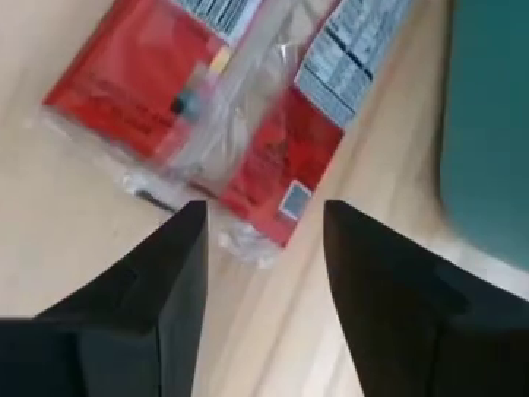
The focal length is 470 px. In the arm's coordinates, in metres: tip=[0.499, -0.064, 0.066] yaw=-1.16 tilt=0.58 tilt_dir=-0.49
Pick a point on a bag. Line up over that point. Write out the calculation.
Bag: at (244, 32)
Spot straight below the gripper: (183, 190)
Error right in the image ≈ 0.021 m
Error up in the image ≈ 0.054 m
Image right, in the arm's axes = (cos(yaw), sin(yaw)) = (cos(-1.16), sin(-1.16)) = (0.399, -0.917)
Image up, in the arm's axes = (-sin(yaw), cos(yaw)) = (0.917, 0.399)
Move = error right × image right + error up × image up = 0.021 × (0.399, -0.917) + 0.054 × (0.917, 0.399) = (0.058, 0.002) m
Goal = tip + move = (0.499, -0.064) + (0.058, 0.002) = (0.557, -0.062) m
Distance to move = √(0.058² + 0.002²) = 0.058 m
Already lined up (within 0.02 m)? 0.058 ≥ 0.02, so no
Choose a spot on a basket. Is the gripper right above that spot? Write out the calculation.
Basket: at (522, 76)
Spot straight below the gripper: (183, 190)
Error right in the image ≈ 0.121 m
Error up in the image ≈ 0.041 m
Image right, in the arm's axes = (cos(yaw), sin(yaw)) = (cos(-1.16), sin(-1.16)) = (0.399, -0.917)
Image up, in the arm's axes = (-sin(yaw), cos(yaw)) = (0.917, 0.399)
Move = error right × image right + error up × image up = 0.121 × (0.399, -0.917) + 0.041 × (0.917, 0.399) = (0.086, -0.095) m
Goal = tip + move = (0.499, -0.064) + (0.086, -0.095) = (0.585, -0.159) m
Distance to move = √(0.086² + (-0.095)²) = 0.128 m
Lined up (within 0.02 m)? 0.128 ≥ 0.02, so no
